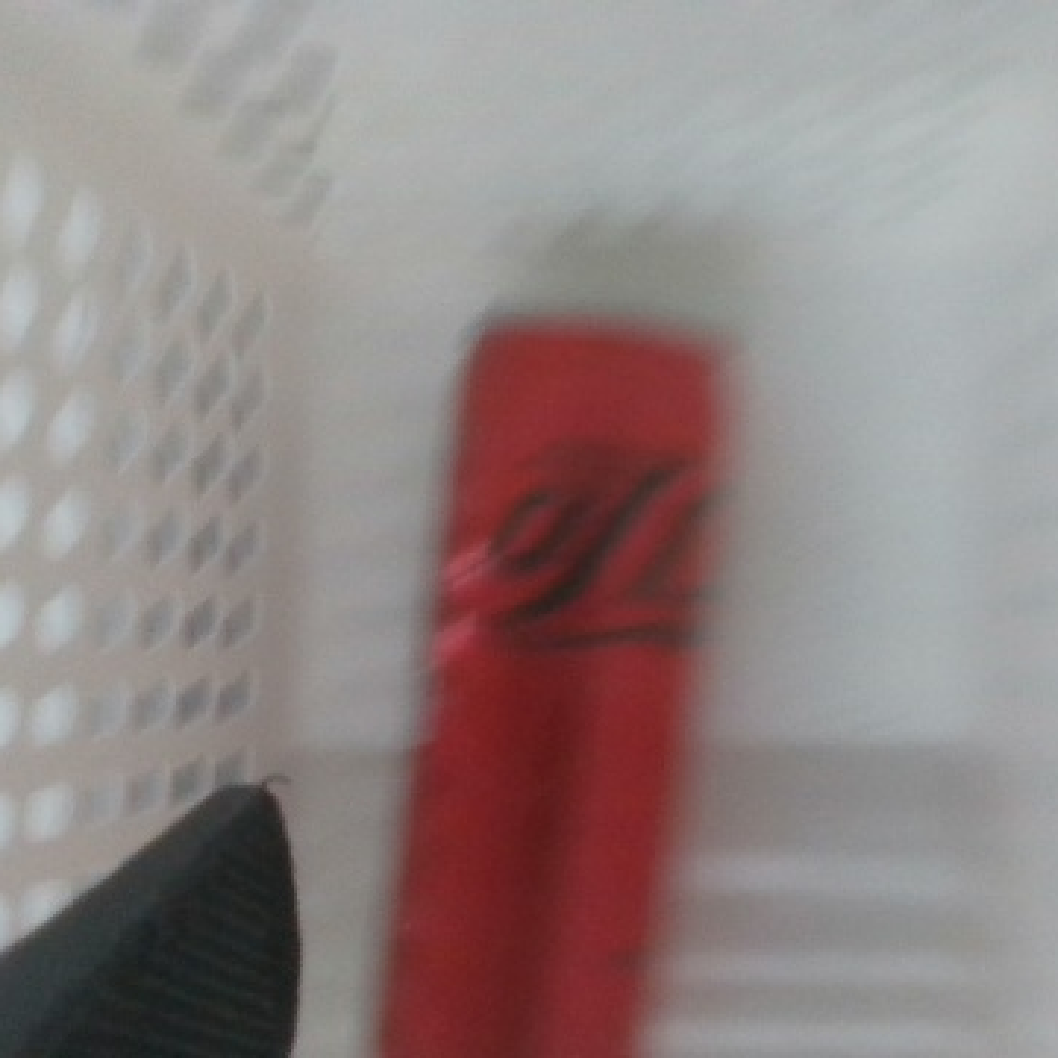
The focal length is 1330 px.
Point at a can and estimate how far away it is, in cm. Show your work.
Pixel: (568, 677)
Opposite edges: (430, 682), (684, 714)
Size in pixels = sqrt((684 - 430)^2 + (714 - 682)^2) = 256 px
True size: about 4.5 cm
Distance from the camera = focal length * true size / size in pixels = 1330 * 4.5 / 256 = 23.4 cm
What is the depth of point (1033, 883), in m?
0.28
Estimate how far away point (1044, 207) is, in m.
0.30
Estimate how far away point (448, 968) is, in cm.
22.3
